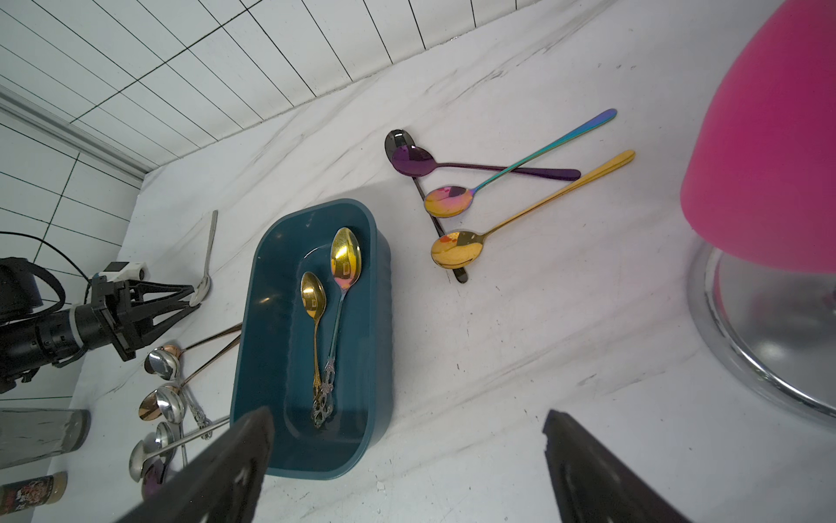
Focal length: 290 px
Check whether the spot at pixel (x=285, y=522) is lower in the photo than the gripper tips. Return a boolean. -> True
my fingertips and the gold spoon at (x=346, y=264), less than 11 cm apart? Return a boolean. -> False
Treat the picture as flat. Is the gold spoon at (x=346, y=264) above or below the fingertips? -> Above
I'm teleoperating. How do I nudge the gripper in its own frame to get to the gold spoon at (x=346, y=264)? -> Left 7.2 cm, down 6.8 cm, forward 24.2 cm
